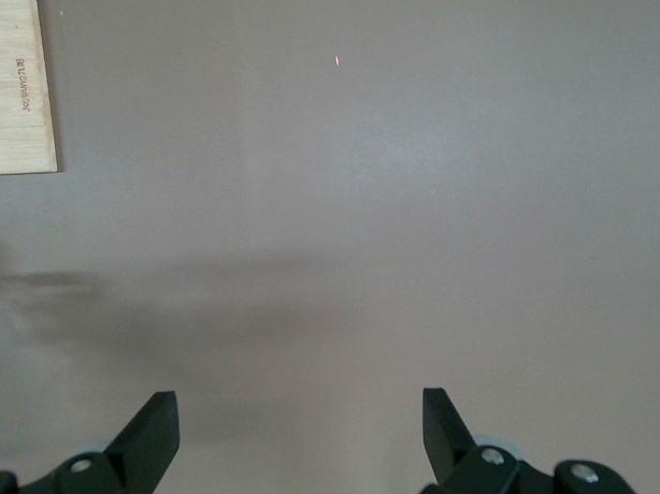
farther target (pixel x=575, y=474, pixel x=295, y=2)	pixel x=295, y=2
estimated depth of pixel x=582, y=156	23.3 inches
depth reading for pixel x=644, y=440	25.2 inches
